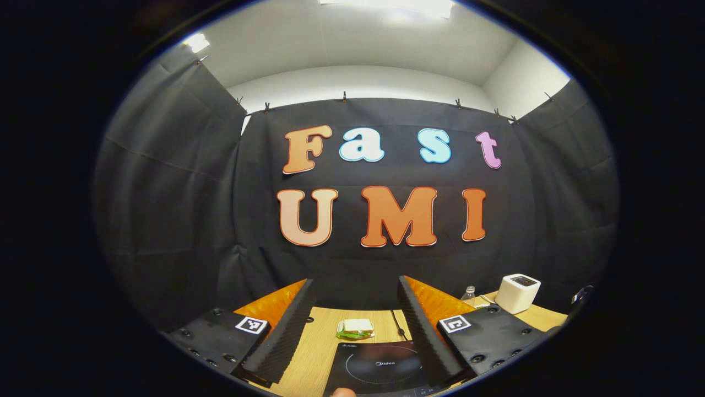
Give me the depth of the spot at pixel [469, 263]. That's 29.6in.
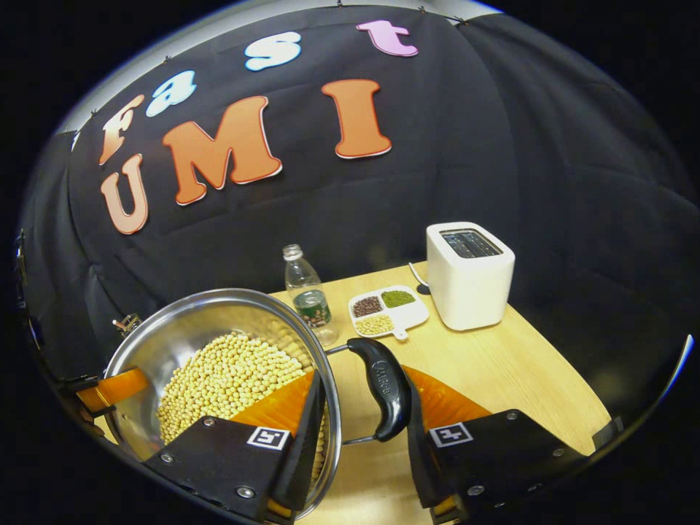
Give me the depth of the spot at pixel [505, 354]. That's 11.8in.
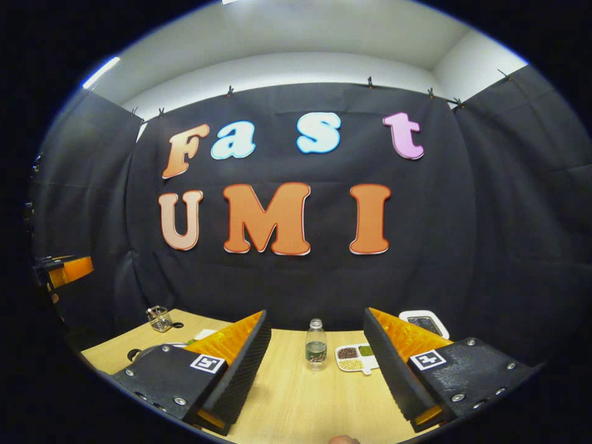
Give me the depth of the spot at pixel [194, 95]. That's 40.1in.
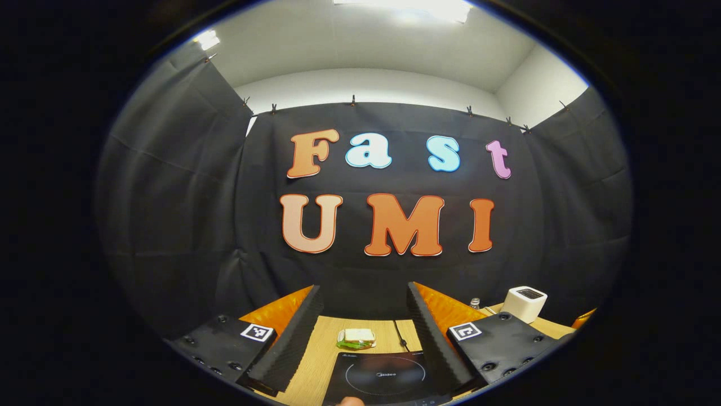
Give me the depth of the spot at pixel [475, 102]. That's 46.2in.
